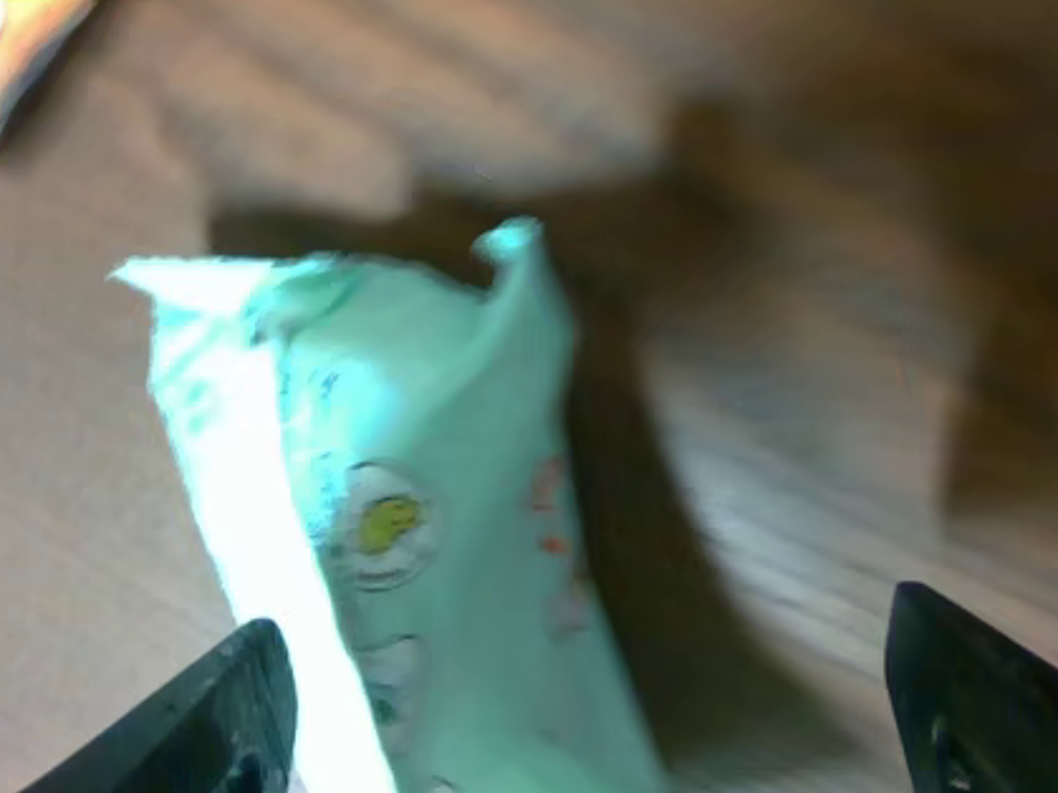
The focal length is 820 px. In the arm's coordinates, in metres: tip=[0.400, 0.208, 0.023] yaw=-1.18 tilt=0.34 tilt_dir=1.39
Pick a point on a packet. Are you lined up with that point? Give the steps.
Packet: at (362, 380)
Going straight down, the gripper lands at: (627, 549)
Offset right in the picture: about -0.024 m
Offset up in the picture: about 0.034 m
Picture right, in the arm's axes = (cos(yaw), sin(yaw)) = (cos(-1.18), sin(-1.18)) = (0.381, -0.925)
Picture up, in the arm's axes = (-sin(yaw), cos(yaw)) = (0.925, 0.381)
Move = offset right * picture right + offset up * picture up = -0.024 * (0.381, -0.925) + 0.034 * (0.925, 0.381) = (0.022, 0.035) m
Target = tip + move = (0.400, 0.208) + (0.022, 0.035) = (0.422, 0.243) m
Distance to move = sqrt(0.022^2 + 0.035^2) = 0.041 m
Lined up (within 0.02 m)? 0.041 >= 0.02, so no
